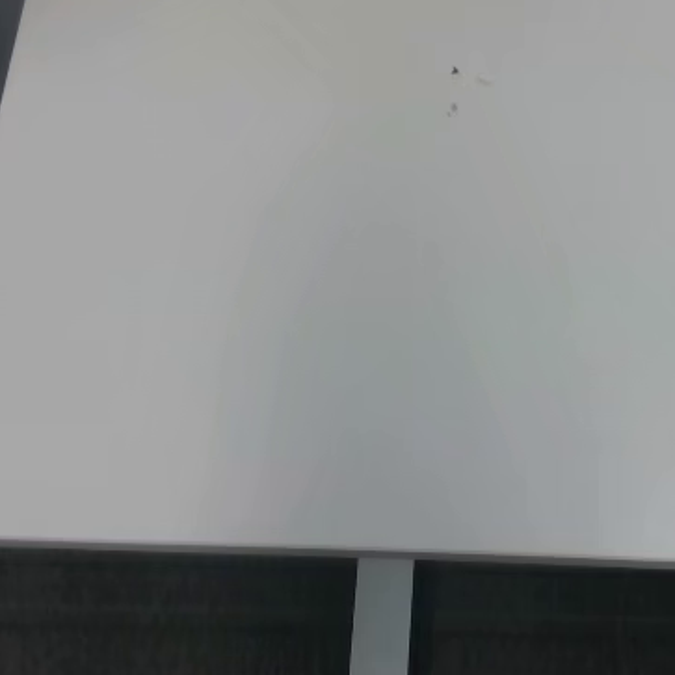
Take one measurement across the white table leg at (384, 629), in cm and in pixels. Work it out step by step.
Actual span ≈ 6.3 cm
Opposite edges: (354, 628), (409, 631)
Span in the image = sqrt((409 - 354)^2 + (631 - 628)^2) = 55 px
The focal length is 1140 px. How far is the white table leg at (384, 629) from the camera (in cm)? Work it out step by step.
Depth = focal length * actual span / span in the image = 1140 * 6.3 / 55 = 130.6 cm
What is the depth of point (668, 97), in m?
0.553
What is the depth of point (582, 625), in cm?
130.6
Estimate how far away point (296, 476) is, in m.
0.484
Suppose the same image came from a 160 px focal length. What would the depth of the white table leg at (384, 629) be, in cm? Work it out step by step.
Depth = focal length * actual span / span in the image = 160 * 6.3 / 55 = 18.3 cm
